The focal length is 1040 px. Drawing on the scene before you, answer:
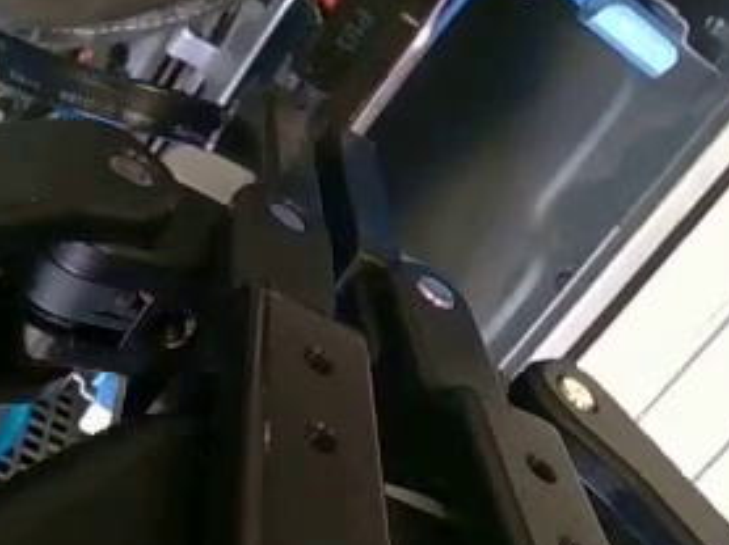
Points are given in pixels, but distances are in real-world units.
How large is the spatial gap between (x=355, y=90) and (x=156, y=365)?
79mm

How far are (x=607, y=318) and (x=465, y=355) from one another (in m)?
0.077

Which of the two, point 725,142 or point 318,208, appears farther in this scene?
point 725,142

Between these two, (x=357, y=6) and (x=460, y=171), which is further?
(x=460, y=171)

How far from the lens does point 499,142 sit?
0.802ft

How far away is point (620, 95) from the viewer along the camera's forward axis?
212 mm

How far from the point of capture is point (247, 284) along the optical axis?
10.3cm

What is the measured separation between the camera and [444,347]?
117 millimetres

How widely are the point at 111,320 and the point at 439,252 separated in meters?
0.142

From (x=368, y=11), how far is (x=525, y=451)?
92 millimetres

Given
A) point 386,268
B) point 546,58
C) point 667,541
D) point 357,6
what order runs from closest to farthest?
point 667,541
point 386,268
point 357,6
point 546,58

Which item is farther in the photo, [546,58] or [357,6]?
[546,58]

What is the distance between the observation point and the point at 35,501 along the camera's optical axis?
0.075 m

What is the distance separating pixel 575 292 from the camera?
0.188m

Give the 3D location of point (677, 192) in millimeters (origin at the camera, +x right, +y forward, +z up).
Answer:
(52, 178, 14)

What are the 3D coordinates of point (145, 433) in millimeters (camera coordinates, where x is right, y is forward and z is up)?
(-19, 87, -14)

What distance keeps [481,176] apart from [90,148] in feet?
0.480

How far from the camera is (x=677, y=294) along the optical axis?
0.382 metres

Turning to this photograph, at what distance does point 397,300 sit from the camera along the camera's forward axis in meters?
0.122

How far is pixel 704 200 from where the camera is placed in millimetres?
179

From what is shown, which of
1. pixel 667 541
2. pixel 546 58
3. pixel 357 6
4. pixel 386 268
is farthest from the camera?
pixel 546 58

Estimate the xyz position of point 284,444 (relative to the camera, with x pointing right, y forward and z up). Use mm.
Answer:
(-6, 83, -13)
